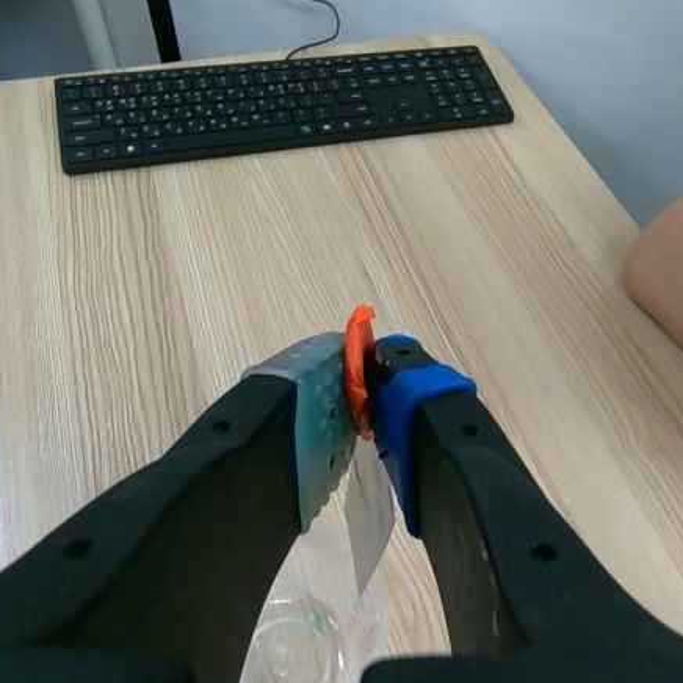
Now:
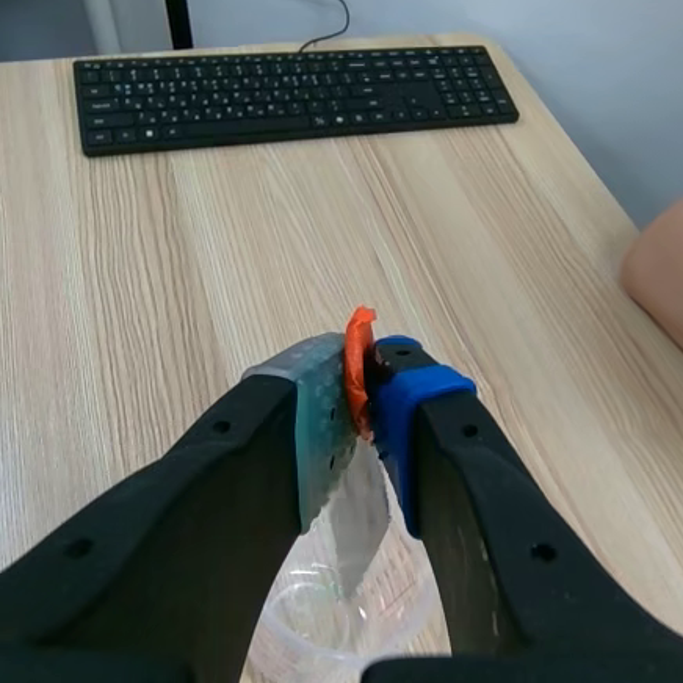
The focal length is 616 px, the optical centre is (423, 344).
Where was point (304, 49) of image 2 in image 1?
[291, 56]
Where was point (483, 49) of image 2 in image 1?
[475, 49]
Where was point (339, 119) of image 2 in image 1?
[326, 127]
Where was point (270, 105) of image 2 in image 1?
[255, 115]
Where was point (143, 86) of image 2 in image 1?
[124, 101]
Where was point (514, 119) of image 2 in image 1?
[509, 120]
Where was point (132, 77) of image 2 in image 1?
[114, 92]
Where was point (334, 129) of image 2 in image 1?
[321, 137]
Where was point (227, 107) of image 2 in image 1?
[211, 119]
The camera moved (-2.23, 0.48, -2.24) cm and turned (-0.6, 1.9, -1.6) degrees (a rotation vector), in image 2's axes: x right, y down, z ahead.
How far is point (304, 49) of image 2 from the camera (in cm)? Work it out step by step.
Match in image 1: (291, 56)
Lens distortion: small
Corrected for the turn = (291, 56) rotated by (0.6, -1.9, 1.6) degrees = (277, 42)
Parallax in x = 277 - 304 = -27 px
Pixels from centre = 277 - 423 = -146 px
Depth = (focal length * move right - pixels from centre * move ahead) / parallax = (616 * (-2.23) - (-146) * (-2.24)) / (-27) = (-1373.68 - 327.04) / (-27) = -1700.72 / (-27) = 63.0 cm
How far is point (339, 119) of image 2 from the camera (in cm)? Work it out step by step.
Match in image 1: (326, 127)
Lens distortion: small
Corrected for the turn = (326, 127) rotated by (0.6, -1.9, 1.6) degrees = (311, 116)
Parallax in x = 311 - 339 = -28 px
Pixels from centre = 311 - 423 = -112 px
Depth = (focal length * move right - pixels from centre * move ahead) / parallax = (616 * (-2.23) - (-112) * (-2.24)) / (-28) = (-1373.68 - 250.88) / (-28) = -1624.56 / (-28) = 58.0 cm
